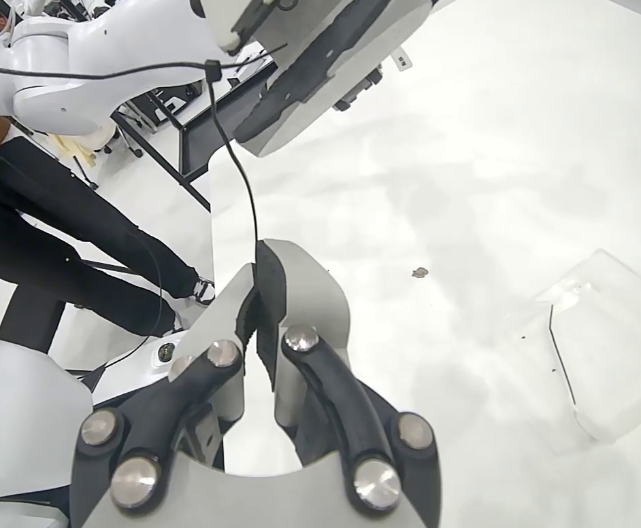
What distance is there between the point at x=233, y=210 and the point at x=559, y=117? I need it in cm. 40.6 cm.
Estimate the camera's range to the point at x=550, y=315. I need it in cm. 27.6 cm.
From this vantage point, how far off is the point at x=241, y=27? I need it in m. 0.076 m.
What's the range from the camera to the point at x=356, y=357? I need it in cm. 31.9 cm.
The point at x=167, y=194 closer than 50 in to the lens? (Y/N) N.
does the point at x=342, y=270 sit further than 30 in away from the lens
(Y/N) N.
